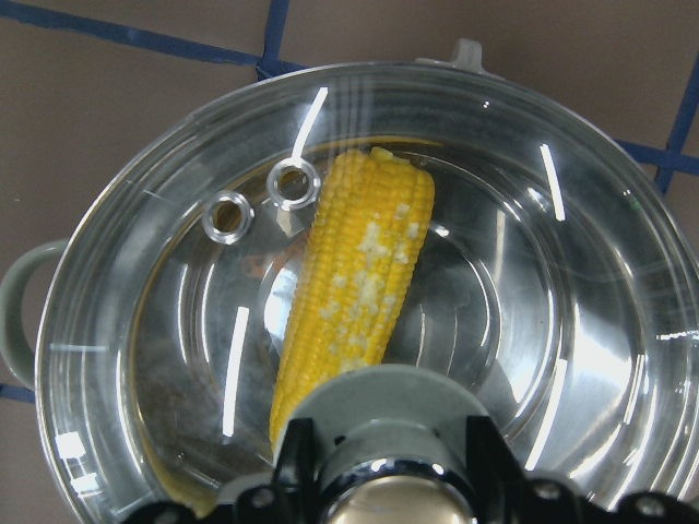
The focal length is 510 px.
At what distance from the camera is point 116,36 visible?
11.24 inches

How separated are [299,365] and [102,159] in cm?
17.6

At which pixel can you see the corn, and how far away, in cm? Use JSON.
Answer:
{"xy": [354, 294], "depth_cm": 22.8}

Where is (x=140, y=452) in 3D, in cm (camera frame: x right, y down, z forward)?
(-8.7, 7.8, 20.9)

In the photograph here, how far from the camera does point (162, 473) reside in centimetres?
21.6

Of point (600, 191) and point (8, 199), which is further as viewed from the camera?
point (8, 199)

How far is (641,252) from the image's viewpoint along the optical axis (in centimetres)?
19.6

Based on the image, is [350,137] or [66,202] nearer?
[350,137]

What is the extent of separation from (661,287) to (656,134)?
14.1 centimetres

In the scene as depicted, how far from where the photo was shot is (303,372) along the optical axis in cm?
23.9

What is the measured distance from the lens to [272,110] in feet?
0.622

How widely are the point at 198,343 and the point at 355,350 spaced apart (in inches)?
3.18

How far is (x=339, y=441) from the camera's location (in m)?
0.150

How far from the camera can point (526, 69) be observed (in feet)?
0.940

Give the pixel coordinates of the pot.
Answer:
(469,50)

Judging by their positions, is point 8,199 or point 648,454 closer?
point 648,454

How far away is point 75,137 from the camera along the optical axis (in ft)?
0.980

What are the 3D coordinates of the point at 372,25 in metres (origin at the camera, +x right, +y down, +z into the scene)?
(0.012, -0.132, 0.283)

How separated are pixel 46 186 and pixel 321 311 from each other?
198 mm

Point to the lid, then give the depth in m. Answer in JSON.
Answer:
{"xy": [524, 283], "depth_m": 0.261}
